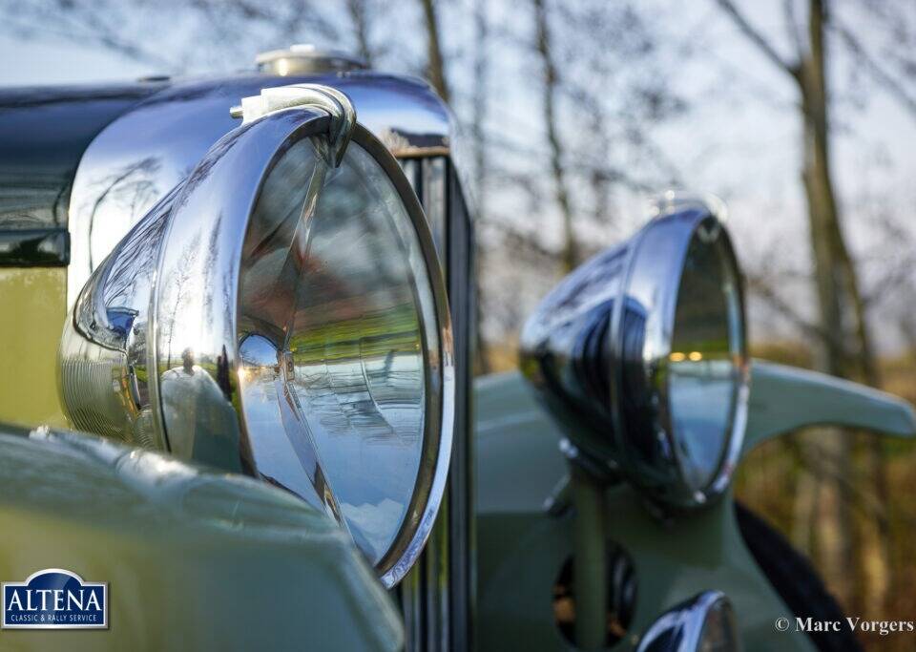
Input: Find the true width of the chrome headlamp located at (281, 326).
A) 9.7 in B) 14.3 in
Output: A
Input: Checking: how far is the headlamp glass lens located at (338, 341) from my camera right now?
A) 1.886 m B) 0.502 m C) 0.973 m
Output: C
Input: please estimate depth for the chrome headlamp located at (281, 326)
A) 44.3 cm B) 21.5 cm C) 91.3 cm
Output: C
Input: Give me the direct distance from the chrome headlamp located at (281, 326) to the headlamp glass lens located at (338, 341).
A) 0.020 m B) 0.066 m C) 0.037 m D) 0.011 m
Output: B
